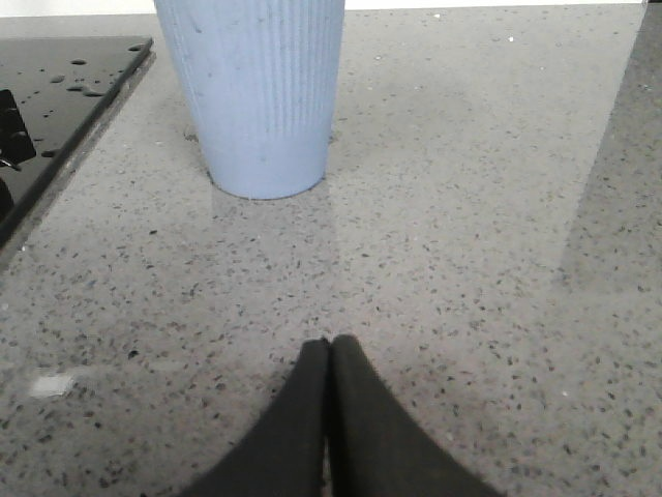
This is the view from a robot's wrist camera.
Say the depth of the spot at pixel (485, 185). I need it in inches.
About 9.5 in
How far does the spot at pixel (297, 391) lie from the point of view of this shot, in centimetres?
About 8.8 cm
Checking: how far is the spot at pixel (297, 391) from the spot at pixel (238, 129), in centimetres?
About 14.2 cm
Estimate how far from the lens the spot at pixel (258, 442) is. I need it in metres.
About 0.074 m
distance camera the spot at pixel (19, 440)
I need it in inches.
About 5.4 in
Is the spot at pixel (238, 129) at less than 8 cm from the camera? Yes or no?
No
